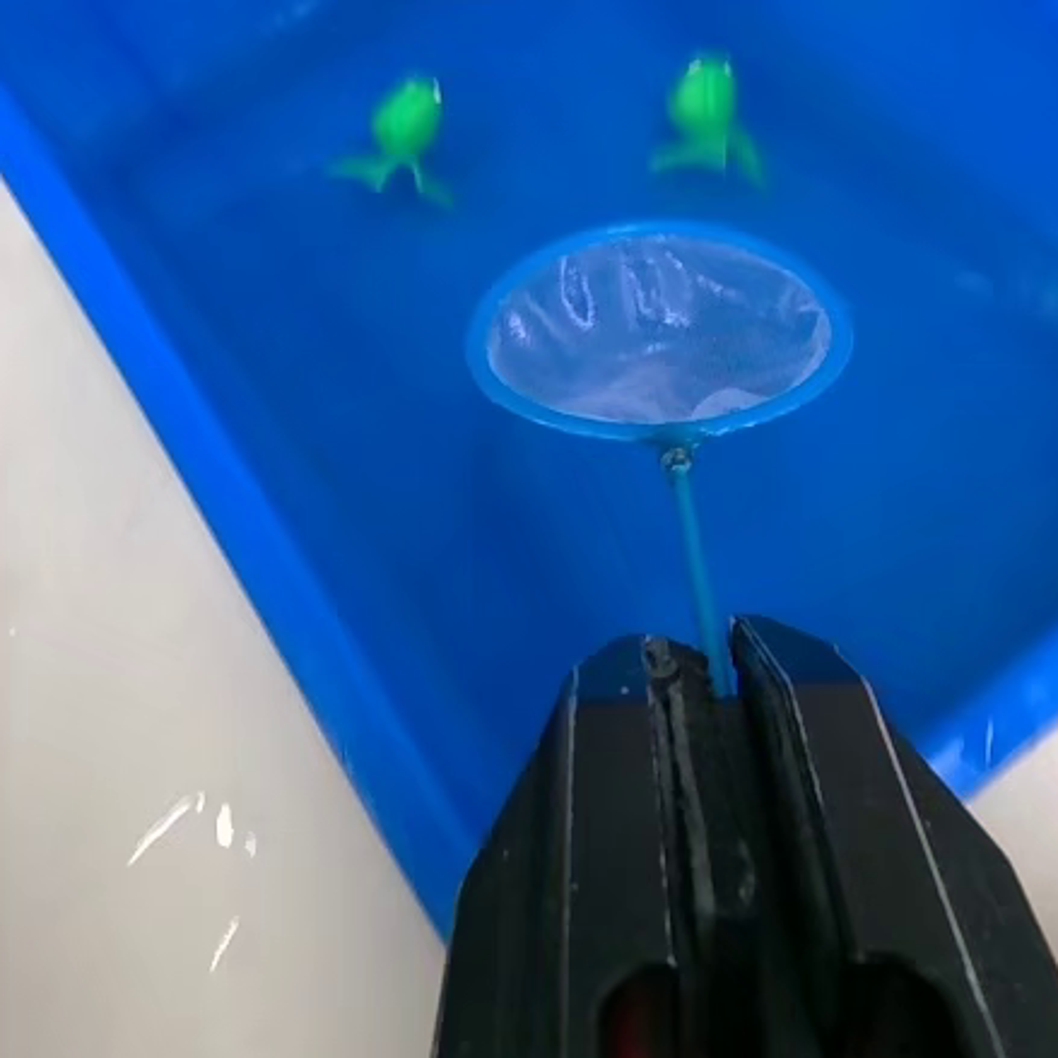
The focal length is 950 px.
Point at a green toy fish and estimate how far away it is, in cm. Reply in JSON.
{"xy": [702, 107], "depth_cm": 23.3}
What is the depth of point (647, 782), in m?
0.065
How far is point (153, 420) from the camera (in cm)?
15.7
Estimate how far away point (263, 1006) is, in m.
0.191
